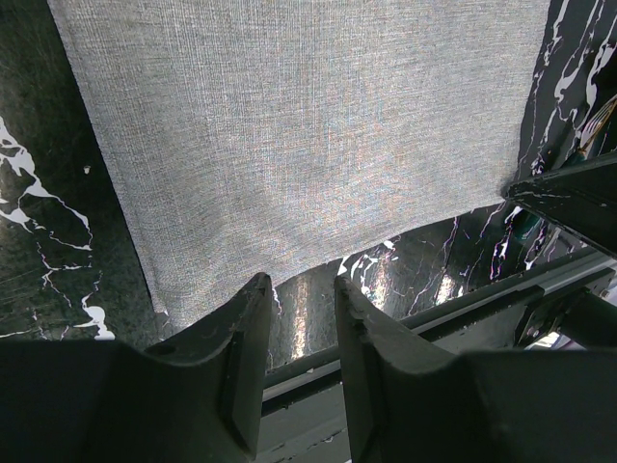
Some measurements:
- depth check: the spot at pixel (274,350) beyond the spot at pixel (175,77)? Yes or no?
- yes
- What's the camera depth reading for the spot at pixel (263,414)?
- 0.268 m
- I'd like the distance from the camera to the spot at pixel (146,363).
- 0.040 m
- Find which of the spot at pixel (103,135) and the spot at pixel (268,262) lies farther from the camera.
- the spot at pixel (268,262)
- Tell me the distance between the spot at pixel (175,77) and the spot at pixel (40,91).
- 0.044 m
